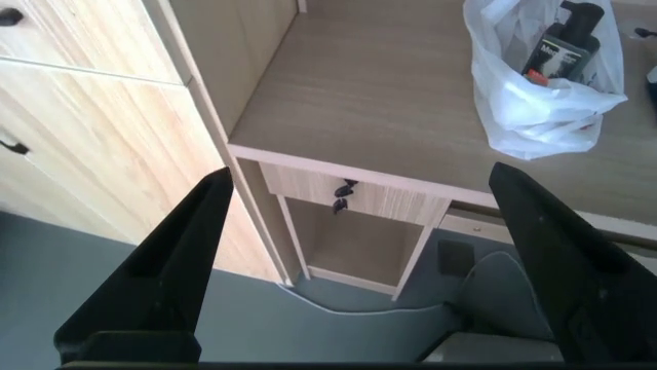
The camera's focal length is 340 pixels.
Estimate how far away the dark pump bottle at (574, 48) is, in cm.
37.3
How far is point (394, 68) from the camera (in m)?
0.495
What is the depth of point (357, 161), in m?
0.419
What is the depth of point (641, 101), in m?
0.456
